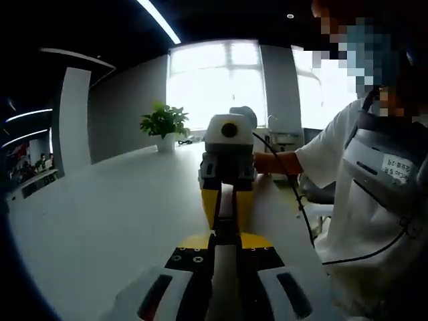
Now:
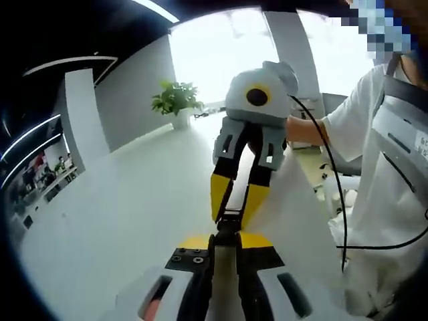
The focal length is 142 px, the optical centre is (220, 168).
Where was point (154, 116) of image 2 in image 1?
[141, 135]
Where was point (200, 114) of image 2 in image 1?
[184, 141]
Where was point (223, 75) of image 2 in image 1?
[211, 105]
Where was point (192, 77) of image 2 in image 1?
[184, 101]
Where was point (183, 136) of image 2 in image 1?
[168, 159]
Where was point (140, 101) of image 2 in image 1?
[128, 117]
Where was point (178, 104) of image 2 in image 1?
[166, 128]
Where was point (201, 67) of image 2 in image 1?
[192, 93]
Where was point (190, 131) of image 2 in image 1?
[175, 155]
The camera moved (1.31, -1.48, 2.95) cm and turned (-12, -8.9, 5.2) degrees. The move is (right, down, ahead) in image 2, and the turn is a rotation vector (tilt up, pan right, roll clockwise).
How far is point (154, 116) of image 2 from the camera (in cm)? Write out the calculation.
Same point in image 1: (141, 135)
Lens distortion: too large to triangulate
Depth: about 253.1 cm
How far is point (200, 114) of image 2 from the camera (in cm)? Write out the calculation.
Same point in image 1: (184, 141)
Lens distortion: small
With the camera's turn undone = (184, 141) rotated by (12, 8.9, -5.2) degrees = (202, 112)
Disparity in x = 202 - 200 = 2 px, too small to triangulate
Depth: about 141.4 cm
